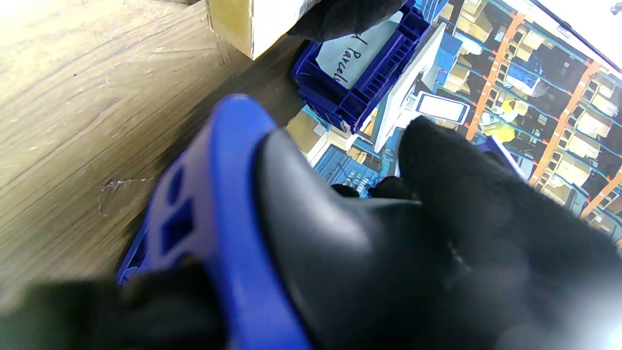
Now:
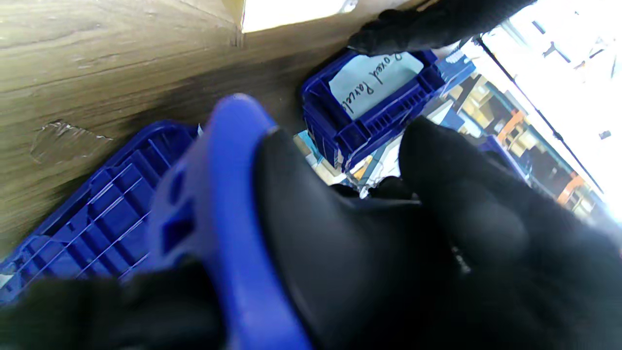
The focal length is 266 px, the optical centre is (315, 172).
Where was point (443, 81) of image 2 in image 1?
[426, 22]
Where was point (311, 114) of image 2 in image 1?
[308, 96]
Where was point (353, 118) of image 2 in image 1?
[348, 88]
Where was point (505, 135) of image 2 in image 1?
[508, 43]
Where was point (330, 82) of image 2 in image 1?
[317, 59]
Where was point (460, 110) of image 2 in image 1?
[455, 30]
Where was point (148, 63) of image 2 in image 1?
[161, 110]
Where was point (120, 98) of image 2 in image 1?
[148, 146]
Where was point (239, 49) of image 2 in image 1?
[228, 65]
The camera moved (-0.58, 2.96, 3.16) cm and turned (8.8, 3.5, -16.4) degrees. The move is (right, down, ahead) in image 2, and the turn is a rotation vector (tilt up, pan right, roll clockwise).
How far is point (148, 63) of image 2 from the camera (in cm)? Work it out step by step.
In image 1: (161, 110)
Lens distortion: small
Without the rotation = (161, 110) rotated by (-8.8, -3.5, 16.4) degrees = (163, 107)
Parallax in y = 107 - 63 = 44 px
Pixels from centre = 107 - 172 = -65 px
Depth = (focal length · move down - pixels from centre · move ahead) / parallax = (266 · 2.96 - (-65) · 3.16) / 44 = (787.36 - (-205.4)) / 44 = 992.76 / 44 = 22.6 cm
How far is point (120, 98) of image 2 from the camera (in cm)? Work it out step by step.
In image 1: (148, 146)
Lens distortion: small
Without the rotation = (148, 146) rotated by (-8.8, -3.5, 16.4) degrees = (137, 137)
Parallax in y = 137 - 98 = 39 px
Pixels from centre = 137 - 172 = -35 px
Depth = (focal length · move down - pixels from centre · move ahead) / parallax = (266 · 2.96 - (-35) · 3.16) / 39 = (787.36 - (-110.6)) / 39 = 897.96 / 39 = 23.0 cm
